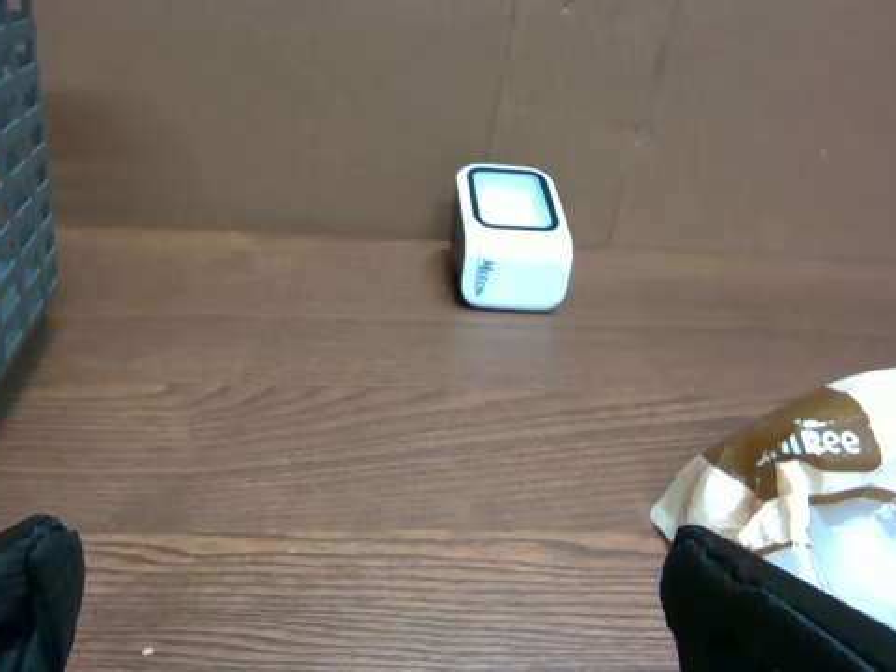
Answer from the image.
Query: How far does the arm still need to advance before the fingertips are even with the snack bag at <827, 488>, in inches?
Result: 5.4 inches
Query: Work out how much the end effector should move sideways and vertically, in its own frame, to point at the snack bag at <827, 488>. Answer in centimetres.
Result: right by 20.2 centimetres / down by 10.2 centimetres
